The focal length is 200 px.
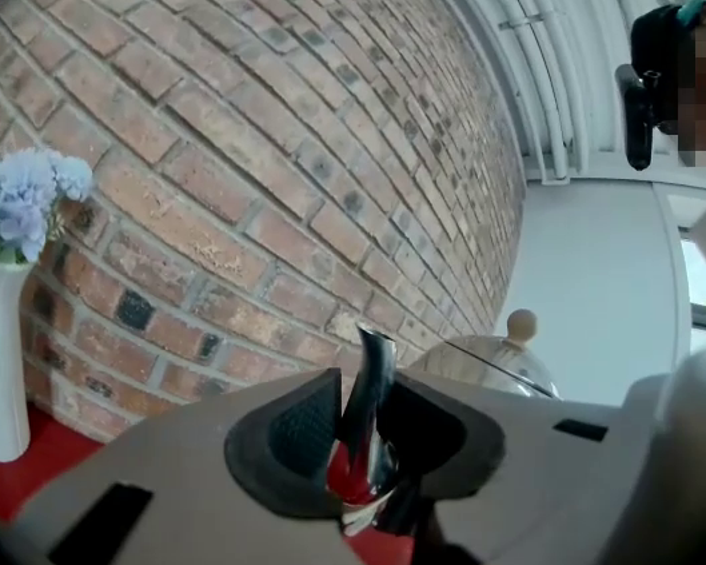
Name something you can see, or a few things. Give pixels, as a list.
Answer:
- domed lid (489, 358)

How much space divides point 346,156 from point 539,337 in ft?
4.047

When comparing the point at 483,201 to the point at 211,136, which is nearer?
the point at 211,136

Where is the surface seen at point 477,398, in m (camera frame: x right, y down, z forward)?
(0.051, 0.049, 0.069)

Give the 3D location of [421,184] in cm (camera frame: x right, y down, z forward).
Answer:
(14.9, -21.3, 40.0)

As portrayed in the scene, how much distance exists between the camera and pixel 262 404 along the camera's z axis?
0.226 ft

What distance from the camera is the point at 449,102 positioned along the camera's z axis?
424mm

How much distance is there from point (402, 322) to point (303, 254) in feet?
0.899

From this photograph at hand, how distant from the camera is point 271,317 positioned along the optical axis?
0.871 ft

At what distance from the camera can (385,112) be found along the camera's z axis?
308 millimetres

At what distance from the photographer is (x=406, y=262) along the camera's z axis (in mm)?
410

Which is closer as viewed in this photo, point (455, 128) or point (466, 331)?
point (455, 128)

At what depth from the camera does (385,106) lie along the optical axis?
30.5 centimetres

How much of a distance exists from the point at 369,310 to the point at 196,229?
296 mm

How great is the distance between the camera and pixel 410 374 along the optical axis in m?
0.097

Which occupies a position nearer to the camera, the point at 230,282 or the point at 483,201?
the point at 230,282

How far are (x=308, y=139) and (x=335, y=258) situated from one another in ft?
0.591

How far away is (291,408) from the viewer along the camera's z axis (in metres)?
0.068
